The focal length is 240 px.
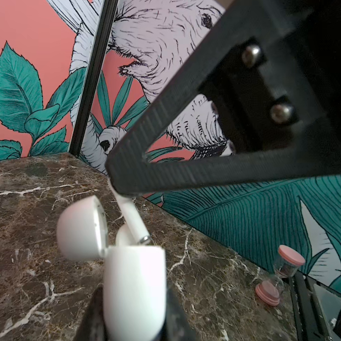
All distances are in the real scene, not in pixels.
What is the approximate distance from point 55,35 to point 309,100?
0.71 metres

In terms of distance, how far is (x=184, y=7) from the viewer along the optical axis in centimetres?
65.5

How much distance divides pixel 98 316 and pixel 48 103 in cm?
72.0

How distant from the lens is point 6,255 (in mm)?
323

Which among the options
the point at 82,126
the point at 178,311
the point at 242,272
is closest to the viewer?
the point at 178,311

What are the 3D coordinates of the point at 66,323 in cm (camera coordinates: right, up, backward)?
(-13.1, -17.8, -28.2)

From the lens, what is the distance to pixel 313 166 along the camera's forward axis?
0.280 feet

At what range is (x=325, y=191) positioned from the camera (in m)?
0.62

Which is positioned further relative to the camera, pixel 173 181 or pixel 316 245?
pixel 316 245

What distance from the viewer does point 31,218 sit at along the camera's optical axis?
1.355ft

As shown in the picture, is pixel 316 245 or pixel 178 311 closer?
pixel 178 311

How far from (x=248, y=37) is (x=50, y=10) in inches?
26.71

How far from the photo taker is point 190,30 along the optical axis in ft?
2.16

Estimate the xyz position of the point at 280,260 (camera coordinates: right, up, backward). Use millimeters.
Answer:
(198, -154, -480)

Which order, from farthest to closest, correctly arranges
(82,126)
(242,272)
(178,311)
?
(82,126) > (242,272) > (178,311)

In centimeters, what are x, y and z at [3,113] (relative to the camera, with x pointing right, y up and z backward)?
(-43.0, 13.8, -54.4)

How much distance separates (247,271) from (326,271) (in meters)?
0.22

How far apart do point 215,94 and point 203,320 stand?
37.1 centimetres

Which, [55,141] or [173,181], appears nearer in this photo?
[173,181]

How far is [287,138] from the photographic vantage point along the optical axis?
88 millimetres

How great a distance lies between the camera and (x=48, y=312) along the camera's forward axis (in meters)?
0.28

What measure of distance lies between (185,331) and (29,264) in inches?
13.58

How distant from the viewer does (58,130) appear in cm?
73.6
